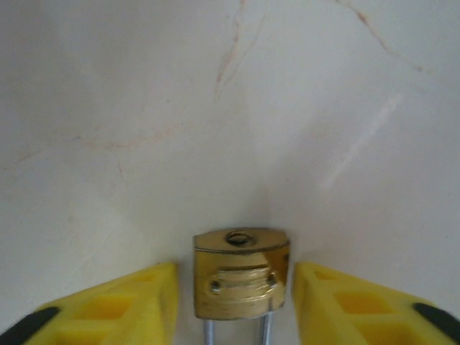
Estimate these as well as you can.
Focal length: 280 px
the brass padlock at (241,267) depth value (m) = 0.081
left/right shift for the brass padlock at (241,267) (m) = right by 0.002
